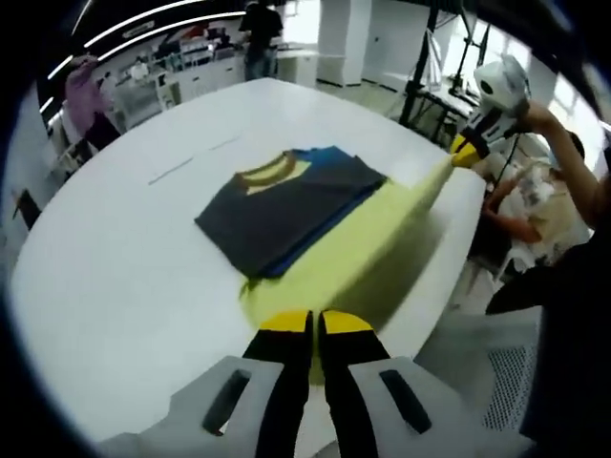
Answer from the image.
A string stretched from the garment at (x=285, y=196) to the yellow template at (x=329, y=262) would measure 5.5 inches.
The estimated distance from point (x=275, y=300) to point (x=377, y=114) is 27.1 inches.
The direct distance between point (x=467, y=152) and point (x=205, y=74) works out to 96.2 inches.
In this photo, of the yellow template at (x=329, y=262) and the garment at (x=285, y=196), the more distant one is the garment.
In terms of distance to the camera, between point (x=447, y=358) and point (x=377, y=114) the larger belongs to point (x=377, y=114).
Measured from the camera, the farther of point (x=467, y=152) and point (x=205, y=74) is point (x=205, y=74).
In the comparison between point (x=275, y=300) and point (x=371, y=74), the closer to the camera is point (x=275, y=300).
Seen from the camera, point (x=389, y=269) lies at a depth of 10.7 inches.
